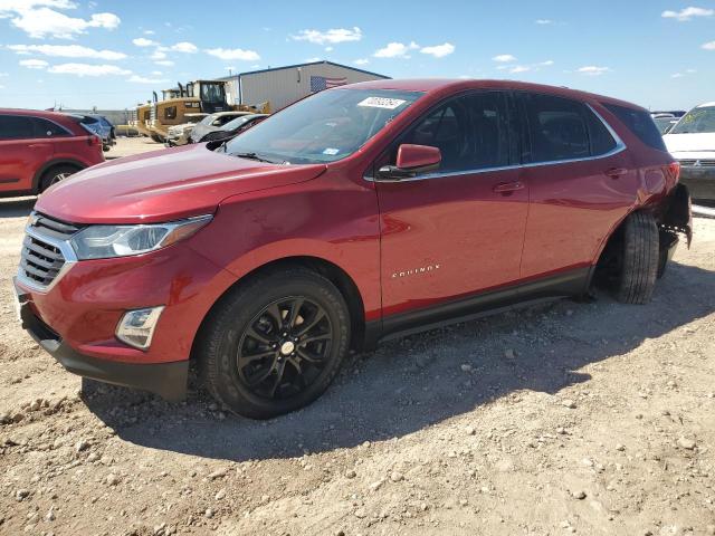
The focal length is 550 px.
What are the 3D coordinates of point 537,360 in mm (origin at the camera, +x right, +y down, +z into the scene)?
(1205, 615, 3662)

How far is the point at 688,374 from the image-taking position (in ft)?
11.6

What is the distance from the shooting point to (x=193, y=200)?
8.25 feet

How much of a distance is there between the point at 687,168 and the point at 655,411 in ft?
22.7

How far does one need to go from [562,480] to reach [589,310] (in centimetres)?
231

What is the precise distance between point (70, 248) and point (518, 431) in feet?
7.78

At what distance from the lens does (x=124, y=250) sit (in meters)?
2.41

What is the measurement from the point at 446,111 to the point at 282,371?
1843mm

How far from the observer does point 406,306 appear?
3.23 m

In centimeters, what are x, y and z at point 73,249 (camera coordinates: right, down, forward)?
(-129, -8, 248)

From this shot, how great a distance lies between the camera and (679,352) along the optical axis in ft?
12.6

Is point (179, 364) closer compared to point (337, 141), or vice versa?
point (179, 364)

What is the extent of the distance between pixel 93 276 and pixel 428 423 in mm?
1805

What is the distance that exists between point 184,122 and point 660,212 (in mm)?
24897

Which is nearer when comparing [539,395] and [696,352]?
[539,395]

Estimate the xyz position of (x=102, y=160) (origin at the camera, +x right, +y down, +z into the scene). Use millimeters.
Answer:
(-4549, -1921, 9773)

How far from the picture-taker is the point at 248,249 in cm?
257

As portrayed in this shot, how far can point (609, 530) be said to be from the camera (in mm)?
2209

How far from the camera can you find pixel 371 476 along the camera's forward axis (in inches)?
98.7

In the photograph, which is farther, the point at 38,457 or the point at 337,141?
the point at 337,141

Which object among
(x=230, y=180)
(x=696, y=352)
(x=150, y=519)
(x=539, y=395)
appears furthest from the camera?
(x=696, y=352)

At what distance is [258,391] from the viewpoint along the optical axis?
2848mm

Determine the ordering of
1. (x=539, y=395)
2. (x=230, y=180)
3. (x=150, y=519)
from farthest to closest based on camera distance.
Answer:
1. (x=539, y=395)
2. (x=230, y=180)
3. (x=150, y=519)
